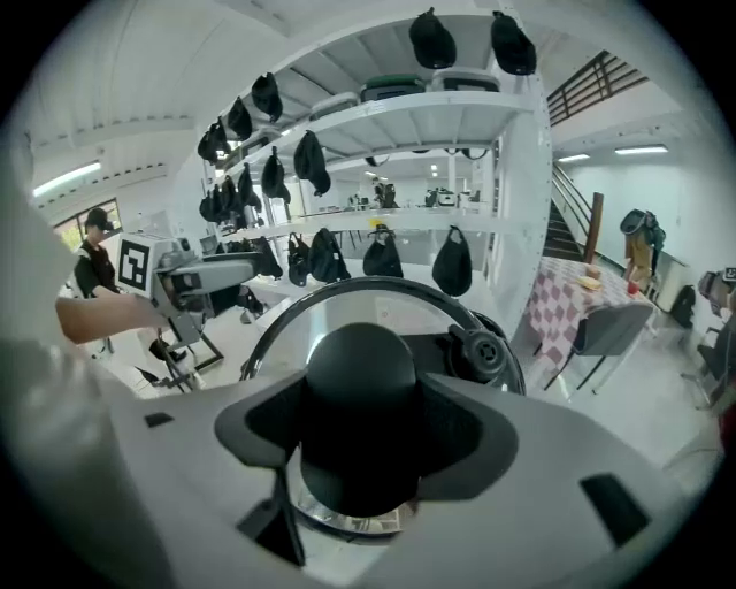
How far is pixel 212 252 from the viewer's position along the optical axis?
3.250 m

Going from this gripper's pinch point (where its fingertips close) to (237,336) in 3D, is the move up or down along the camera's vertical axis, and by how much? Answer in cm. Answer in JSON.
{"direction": "down", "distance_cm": 47.6}

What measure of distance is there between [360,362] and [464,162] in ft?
19.748

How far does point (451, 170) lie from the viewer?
4222mm

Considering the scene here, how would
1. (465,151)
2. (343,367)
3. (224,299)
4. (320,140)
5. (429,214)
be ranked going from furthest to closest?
(465,151), (320,140), (429,214), (224,299), (343,367)

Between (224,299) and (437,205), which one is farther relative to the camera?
(437,205)

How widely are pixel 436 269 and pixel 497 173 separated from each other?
821 mm

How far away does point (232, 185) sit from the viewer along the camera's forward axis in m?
0.829

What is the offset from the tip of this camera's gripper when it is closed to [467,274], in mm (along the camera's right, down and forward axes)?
(357, -104, 439)

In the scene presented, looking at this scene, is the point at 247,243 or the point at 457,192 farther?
the point at 457,192

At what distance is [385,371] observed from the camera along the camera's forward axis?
0.306ft

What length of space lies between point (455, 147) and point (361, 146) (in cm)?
57.4

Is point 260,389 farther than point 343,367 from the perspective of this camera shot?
No

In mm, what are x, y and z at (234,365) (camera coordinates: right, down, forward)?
(-1200, 695, 1290)

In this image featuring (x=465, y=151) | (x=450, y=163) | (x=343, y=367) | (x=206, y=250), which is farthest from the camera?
(x=450, y=163)

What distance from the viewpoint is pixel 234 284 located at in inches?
6.75

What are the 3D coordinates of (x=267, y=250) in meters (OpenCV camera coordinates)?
(-0.572, -0.228, 0.923)

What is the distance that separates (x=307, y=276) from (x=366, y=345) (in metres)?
0.868

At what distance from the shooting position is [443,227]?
0.550 m

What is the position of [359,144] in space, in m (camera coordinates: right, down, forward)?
(-0.035, -0.843, 0.838)

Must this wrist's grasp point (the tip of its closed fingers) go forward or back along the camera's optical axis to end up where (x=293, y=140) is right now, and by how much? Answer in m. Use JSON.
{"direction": "forward", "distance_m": 0.483}

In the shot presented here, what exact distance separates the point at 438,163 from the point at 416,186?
0.962 m

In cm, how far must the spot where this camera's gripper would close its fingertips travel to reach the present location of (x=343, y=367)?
1.6

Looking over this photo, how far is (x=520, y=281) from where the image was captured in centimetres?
54.5

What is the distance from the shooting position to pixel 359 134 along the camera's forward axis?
2.181 ft

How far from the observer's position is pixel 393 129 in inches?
25.12

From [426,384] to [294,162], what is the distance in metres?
0.810
